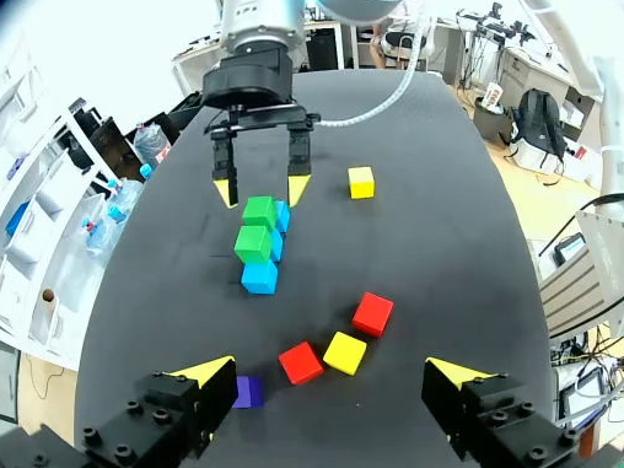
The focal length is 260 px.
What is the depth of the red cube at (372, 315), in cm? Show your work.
Actual size ≈ 3.6 cm
Edge pixels: (365, 332), (380, 297)
Size in pixels = √((380 - 365)² + (332 - 297)²) = 38 px
Distance = focal length × actual size / size in pixels = 260 × 3.6 / 38 = 24.6 cm
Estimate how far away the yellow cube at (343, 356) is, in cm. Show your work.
Actual size ≈ 3.1 cm
Edge pixels: (337, 369), (352, 338)
Size in pixels = √((352 - 337)² + (369 - 338)²) = 34 px
Distance = focal length × actual size / size in pixels = 260 × 3.1 / 34 = 23.7 cm
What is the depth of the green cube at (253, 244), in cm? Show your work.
Actual size ≈ 3.8 cm
Edge pixels: (253, 226), (253, 263)
Size in pixels = 263 - 226 = 37 px
Distance = focal length × actual size / size in pixels = 260 × 3.8 / 37 = 26.7 cm
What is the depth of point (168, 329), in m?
0.278
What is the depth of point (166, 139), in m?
1.614
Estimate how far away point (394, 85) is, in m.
0.516
